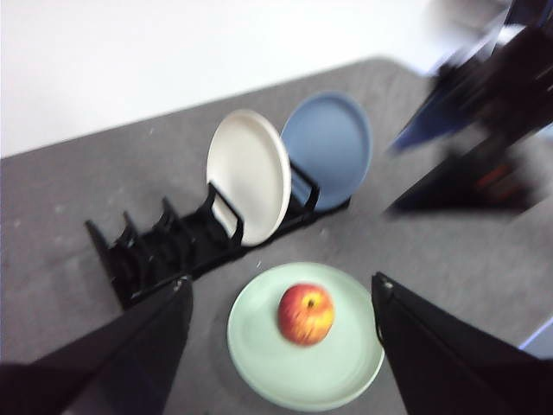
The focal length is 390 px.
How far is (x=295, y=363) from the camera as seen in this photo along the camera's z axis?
0.496 m

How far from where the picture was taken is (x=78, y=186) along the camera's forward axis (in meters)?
0.710

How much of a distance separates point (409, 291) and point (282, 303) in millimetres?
393

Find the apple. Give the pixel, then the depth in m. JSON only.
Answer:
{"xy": [306, 314], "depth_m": 0.480}

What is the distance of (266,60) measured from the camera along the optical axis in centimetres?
97.5

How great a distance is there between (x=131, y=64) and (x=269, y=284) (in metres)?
0.538

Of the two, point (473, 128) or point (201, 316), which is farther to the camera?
point (201, 316)

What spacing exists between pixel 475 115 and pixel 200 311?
415 mm

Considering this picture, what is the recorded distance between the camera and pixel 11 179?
2.346 ft

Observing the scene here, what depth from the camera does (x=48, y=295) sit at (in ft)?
1.812

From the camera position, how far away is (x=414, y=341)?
0.330ft

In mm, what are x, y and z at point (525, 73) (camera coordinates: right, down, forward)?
(182, -100, 295)

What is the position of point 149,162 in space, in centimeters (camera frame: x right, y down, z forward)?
(-26.1, -8.8, 76.7)

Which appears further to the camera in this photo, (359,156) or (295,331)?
(359,156)

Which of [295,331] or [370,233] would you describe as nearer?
[295,331]

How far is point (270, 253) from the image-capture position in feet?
2.049

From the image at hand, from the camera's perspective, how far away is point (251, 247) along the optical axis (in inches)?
24.26

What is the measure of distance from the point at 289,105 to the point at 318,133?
303 millimetres
